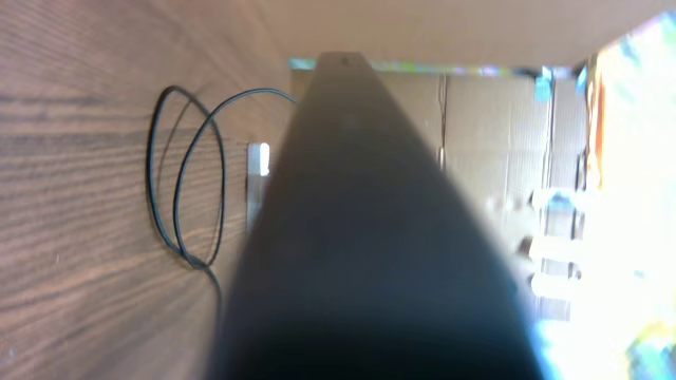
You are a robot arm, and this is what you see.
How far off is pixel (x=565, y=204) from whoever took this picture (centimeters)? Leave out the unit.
99.9
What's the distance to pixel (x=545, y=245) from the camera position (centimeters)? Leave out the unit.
101.1
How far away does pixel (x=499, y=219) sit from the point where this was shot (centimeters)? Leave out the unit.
101.4
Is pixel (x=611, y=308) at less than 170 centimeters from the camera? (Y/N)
Y
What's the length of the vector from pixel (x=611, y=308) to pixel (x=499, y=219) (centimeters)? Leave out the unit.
43.2
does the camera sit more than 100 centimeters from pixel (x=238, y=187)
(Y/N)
N
